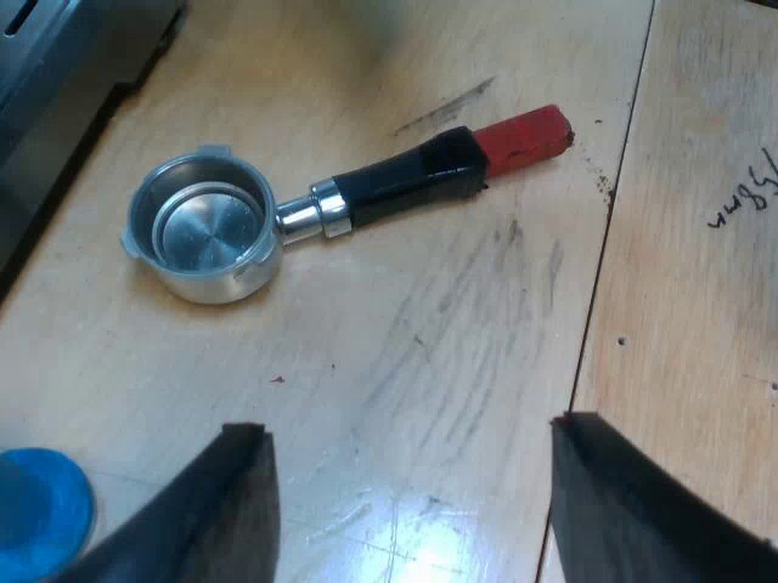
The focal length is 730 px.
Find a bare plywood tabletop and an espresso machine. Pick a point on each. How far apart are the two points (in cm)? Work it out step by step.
Bare plywood tabletop: at (462, 364), depth ≈ 32.2 cm
Espresso machine: at (49, 61), depth ≈ 31.0 cm
Gap across the image ≈ 21.6 cm
Depth gap = 32.2 - 31.0 = 1.2 cm
Total distance = √(gap across the image² + depth gap²) = √(21.6² + 1.2²) = 21.6 cm
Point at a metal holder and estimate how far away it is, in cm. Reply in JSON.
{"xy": [340, 201], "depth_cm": 32.7}
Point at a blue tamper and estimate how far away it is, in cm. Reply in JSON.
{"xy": [37, 510], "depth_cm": 25.6}
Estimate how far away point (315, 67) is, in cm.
39.2
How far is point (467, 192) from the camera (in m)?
0.352
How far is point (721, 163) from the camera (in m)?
0.381
